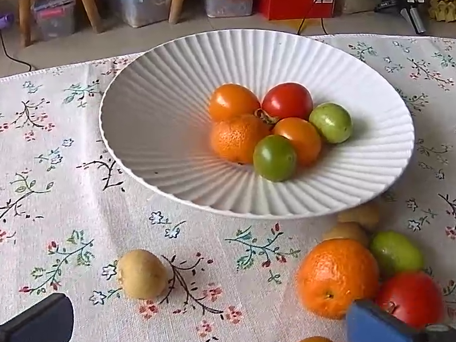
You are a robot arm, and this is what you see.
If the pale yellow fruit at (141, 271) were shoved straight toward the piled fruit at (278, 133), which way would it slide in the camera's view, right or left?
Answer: Right
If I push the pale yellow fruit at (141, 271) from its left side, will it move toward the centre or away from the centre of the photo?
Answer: Toward the centre
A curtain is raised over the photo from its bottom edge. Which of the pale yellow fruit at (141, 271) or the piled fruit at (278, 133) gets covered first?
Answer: The pale yellow fruit
